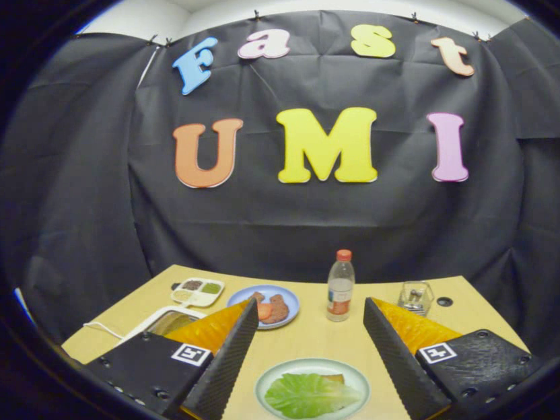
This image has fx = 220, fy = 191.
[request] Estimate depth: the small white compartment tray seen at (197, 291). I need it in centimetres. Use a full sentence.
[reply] The small white compartment tray seen at (197, 291) sits 64.6 cm from the camera.
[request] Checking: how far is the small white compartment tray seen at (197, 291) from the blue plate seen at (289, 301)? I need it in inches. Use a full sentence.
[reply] The real-world distance between the small white compartment tray seen at (197, 291) and the blue plate seen at (289, 301) is approximately 12.2 in.
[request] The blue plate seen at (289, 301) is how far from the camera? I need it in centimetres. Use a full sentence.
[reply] The range from the camera to the blue plate seen at (289, 301) is 58.9 cm.
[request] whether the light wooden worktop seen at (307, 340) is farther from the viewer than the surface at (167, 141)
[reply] no
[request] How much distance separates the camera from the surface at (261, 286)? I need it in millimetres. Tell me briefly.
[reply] The depth of the surface at (261, 286) is 662 mm.
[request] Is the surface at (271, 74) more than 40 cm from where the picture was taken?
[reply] yes
